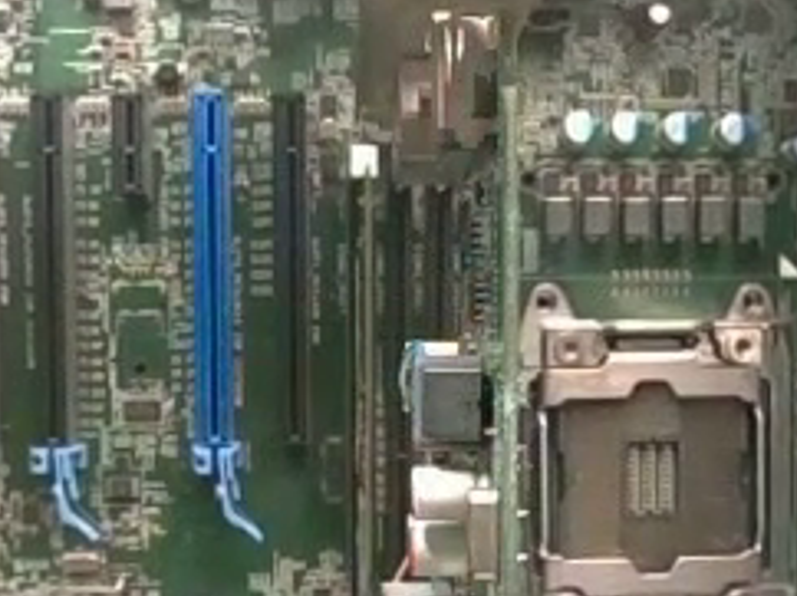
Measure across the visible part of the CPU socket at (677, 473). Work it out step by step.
Actual span ≈ 6.8 cm
Edge pixels: (536, 476), (787, 471)
Span in the image = √((787 - 536)² + (476 - 471)²) = 251 px
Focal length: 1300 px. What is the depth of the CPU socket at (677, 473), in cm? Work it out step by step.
Distance from the camera = focal length · actual span / span in the image = 1300 · 6.8 / 251 = 35.2 cm
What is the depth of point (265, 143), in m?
0.34
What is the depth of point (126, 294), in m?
0.34
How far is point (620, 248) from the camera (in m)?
0.34
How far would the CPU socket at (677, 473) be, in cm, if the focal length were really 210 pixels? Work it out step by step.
Distance from the camera = focal length · actual span / span in the image = 210 · 6.8 / 251 = 5.7 cm
